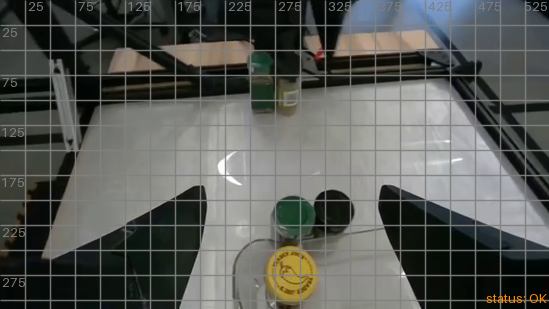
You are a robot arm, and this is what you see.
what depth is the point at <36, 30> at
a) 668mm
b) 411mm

b

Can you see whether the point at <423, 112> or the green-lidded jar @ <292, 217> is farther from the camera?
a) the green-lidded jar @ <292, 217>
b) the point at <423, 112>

b

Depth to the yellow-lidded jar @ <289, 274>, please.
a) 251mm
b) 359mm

a

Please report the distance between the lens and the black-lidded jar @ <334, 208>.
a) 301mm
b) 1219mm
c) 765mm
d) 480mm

a

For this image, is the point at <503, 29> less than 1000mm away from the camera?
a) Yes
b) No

b

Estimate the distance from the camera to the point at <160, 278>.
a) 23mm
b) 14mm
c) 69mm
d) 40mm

c

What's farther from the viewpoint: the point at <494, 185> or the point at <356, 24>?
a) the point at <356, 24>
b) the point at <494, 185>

a

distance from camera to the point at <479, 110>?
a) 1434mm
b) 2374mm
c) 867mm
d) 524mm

d

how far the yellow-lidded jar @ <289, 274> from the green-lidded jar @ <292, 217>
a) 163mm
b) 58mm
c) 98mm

b

